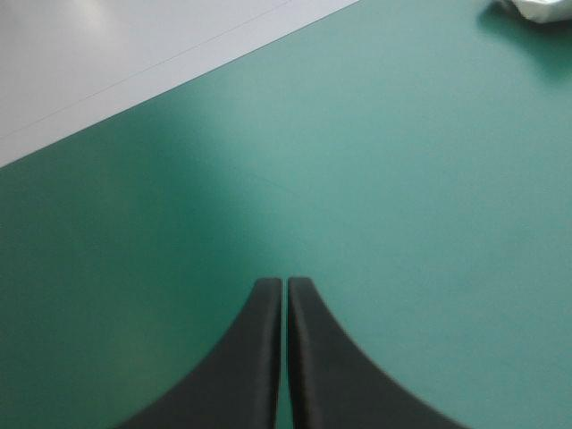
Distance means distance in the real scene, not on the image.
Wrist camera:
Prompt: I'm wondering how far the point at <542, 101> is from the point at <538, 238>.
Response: 165 mm

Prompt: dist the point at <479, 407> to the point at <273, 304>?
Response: 264 mm

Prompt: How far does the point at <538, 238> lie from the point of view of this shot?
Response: 358 mm

